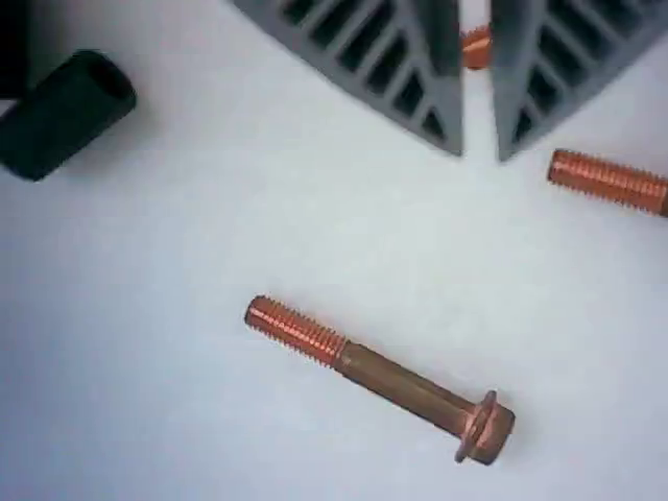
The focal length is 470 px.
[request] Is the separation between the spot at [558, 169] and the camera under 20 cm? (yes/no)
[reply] No
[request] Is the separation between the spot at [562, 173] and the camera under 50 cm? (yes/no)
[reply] Yes
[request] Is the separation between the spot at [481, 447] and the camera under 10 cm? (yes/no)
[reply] No
